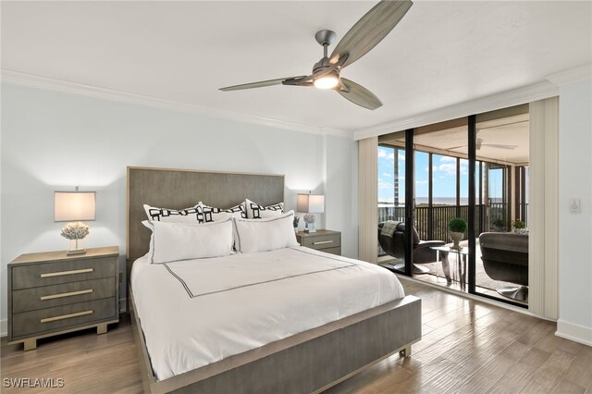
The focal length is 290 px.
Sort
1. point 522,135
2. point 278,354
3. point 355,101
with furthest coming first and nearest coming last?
point 522,135
point 355,101
point 278,354

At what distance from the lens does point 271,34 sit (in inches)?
82.0

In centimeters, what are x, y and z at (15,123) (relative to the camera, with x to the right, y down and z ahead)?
(-271, -71, 280)

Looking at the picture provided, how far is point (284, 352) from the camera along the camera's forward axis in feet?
5.51

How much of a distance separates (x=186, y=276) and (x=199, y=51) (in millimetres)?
1788

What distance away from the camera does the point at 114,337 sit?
8.91 feet

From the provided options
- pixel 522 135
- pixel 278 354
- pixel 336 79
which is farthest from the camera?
pixel 522 135

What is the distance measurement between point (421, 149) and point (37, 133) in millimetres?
4795

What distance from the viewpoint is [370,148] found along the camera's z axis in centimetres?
506

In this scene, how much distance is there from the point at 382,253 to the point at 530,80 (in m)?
3.12

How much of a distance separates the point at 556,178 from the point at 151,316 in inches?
151

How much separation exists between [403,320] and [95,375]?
7.79 feet

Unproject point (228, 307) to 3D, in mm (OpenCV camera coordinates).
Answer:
(-392, 637, 1669)

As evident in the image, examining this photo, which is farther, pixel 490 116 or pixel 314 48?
pixel 490 116

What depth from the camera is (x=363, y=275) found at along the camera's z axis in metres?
2.31

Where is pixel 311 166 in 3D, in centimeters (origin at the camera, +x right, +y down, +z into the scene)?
(26, -51, 489)

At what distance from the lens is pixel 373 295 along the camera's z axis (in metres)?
2.24

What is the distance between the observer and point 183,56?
2434 millimetres

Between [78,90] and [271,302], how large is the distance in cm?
306

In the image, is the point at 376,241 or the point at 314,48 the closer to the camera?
the point at 314,48

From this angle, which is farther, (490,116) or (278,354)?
(490,116)

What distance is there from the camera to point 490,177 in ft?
12.1

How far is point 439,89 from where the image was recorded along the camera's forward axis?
312 centimetres
